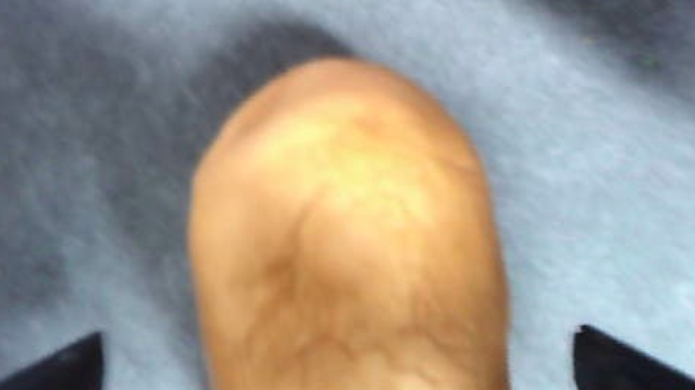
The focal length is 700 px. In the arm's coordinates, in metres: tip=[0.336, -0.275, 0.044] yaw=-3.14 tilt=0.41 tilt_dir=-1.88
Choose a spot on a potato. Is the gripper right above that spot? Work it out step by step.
Potato: pixel (354, 319)
Going straight down, the gripper lands at: (340, 352)
Offset right in the picture ≈ -0.002 m
Offset up in the picture ≈ 0.009 m
Picture right, in the arm's axes = (cos(yaw), sin(yaw)) = (cos(-3.14), sin(-3.14)) = (-1.000, -0.002)
Picture up, in the arm's axes = (-sin(yaw), cos(yaw)) = (0.002, -1.000)
Move = offset right · picture right + offset up · picture up = -0.002 · (-1.000, -0.002) + 0.009 · (0.002, -1.000) = (0.002, -0.009) m
New position = tip + move = (0.336, -0.275) + (0.002, -0.009) = (0.338, -0.284) m
Length of the move = √(0.002² + (-0.009)²) = 0.009 m
Lined up (within 0.02 m)? 0.009 < 0.02, so yes
